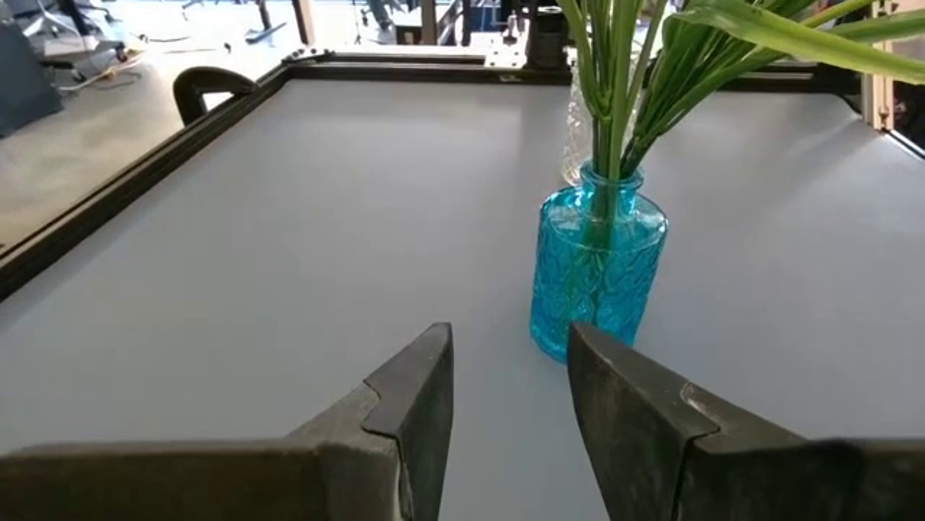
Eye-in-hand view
<question>Which direction should the blue vase seen at column 601, row 223 be pushed, away from the camera or toward the camera, so it ends up the same distance from the lens as the green leaf seen at column 753, row 23?</question>
<answer>toward the camera</answer>
<question>Cutting the print down the middle and keeping only the left piece, would you still have most of the green leaf seen at column 753, row 23?</question>
<answer>no</answer>
